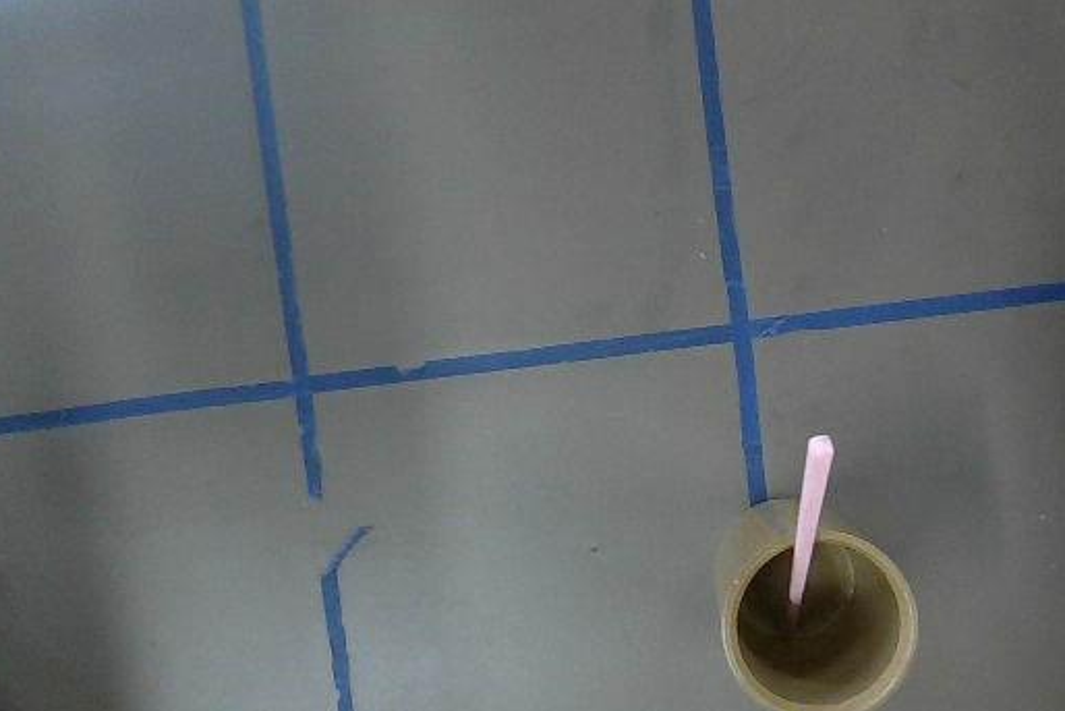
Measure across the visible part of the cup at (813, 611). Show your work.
Real span ≈ 8.0 cm
Edge pixels: (722, 611), (914, 611)
Span in pixels = 914 − 722 = 192 px
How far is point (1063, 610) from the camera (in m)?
0.522
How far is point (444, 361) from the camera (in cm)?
53.1
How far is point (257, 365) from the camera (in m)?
0.538
